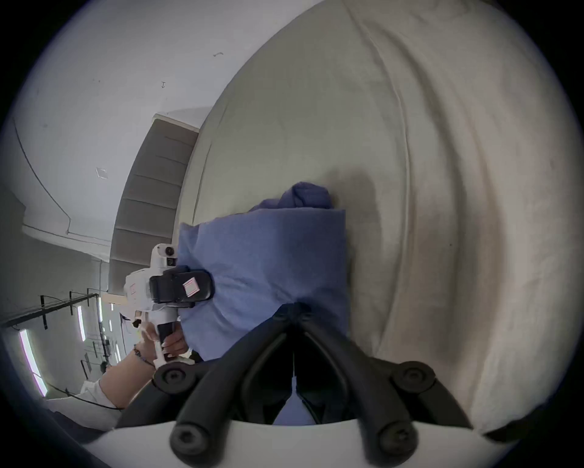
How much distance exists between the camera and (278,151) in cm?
18.4

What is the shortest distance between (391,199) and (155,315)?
13.47 inches

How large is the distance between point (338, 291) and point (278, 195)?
109 mm

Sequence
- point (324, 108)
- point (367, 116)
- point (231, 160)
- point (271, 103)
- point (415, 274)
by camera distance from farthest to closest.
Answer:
point (231, 160)
point (271, 103)
point (324, 108)
point (367, 116)
point (415, 274)

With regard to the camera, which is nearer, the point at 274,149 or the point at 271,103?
the point at 274,149

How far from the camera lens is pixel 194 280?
178mm

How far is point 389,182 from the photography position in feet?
0.31

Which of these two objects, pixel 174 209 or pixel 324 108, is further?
pixel 174 209

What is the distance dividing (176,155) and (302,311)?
1.20 m

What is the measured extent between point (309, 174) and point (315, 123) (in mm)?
59

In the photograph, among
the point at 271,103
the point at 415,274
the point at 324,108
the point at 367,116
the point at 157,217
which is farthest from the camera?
the point at 157,217

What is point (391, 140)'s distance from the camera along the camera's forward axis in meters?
0.10

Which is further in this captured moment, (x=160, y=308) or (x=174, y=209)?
(x=174, y=209)

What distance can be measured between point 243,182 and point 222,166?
0.439 feet

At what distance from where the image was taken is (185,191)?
0.65 meters

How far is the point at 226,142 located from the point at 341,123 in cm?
30.9

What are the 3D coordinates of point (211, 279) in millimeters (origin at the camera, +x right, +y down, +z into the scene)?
(-91, 51, 177)

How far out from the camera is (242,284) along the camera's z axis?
0.15m

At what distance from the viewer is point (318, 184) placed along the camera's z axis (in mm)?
136

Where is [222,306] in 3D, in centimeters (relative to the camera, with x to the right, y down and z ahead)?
(-7.4, 7.7, 16.6)

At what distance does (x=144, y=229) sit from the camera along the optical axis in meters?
0.69

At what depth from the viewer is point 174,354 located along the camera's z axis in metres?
0.21

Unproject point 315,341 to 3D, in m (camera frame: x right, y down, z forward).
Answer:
(0.011, 0.048, 0.068)
